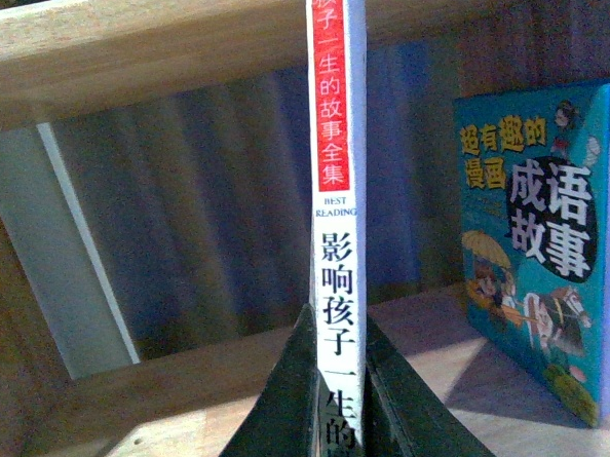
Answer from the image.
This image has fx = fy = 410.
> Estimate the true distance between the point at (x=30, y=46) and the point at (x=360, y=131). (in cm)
16.0 centimeters
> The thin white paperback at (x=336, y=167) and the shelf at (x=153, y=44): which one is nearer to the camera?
the thin white paperback
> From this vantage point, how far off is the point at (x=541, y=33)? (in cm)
33.6 centimeters
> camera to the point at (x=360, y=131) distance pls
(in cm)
7.6 centimeters
